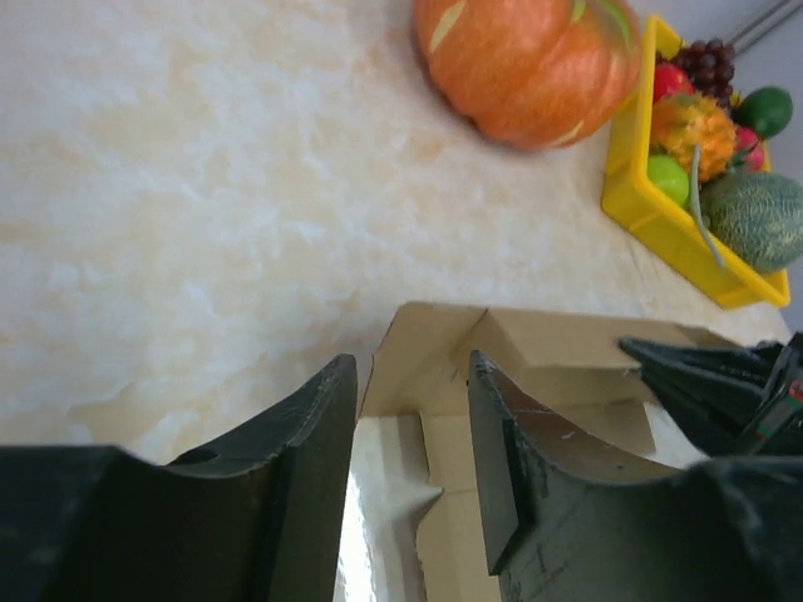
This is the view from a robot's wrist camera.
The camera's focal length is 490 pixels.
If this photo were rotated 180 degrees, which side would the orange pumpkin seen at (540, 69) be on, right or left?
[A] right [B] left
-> B
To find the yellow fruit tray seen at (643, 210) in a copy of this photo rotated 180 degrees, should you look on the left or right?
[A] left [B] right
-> A
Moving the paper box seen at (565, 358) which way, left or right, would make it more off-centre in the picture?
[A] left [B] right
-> B
